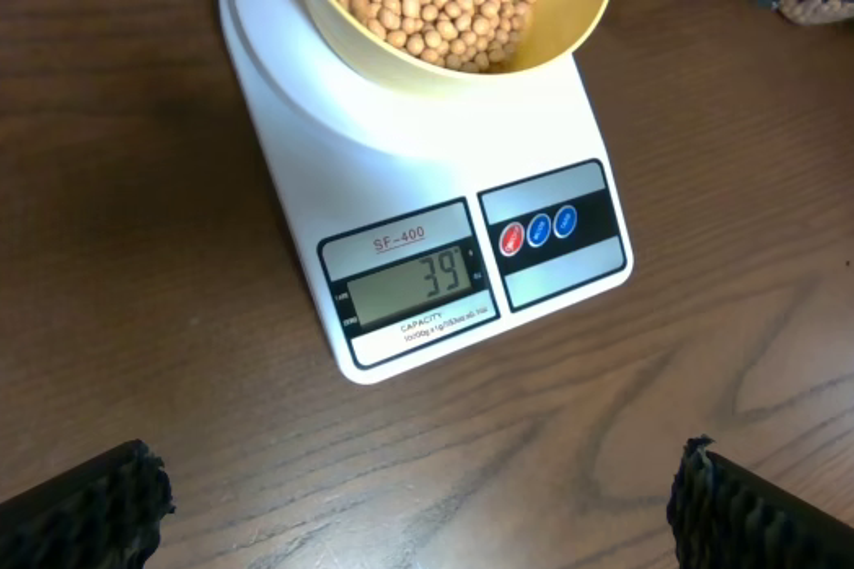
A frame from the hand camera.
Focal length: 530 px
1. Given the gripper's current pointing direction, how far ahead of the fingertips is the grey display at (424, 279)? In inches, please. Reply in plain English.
The approach-axis offset between the TCP and the grey display at (424, 279) is 5.2 in.
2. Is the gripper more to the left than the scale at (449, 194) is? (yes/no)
yes
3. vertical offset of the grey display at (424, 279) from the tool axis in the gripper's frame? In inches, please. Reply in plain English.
The up/down offset of the grey display at (424, 279) from the tool axis, in the gripper's own frame, is 0.8 in down.
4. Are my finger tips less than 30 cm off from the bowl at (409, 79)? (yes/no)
yes
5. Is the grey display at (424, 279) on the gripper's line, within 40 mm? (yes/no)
yes
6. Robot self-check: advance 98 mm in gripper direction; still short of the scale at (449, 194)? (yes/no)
yes
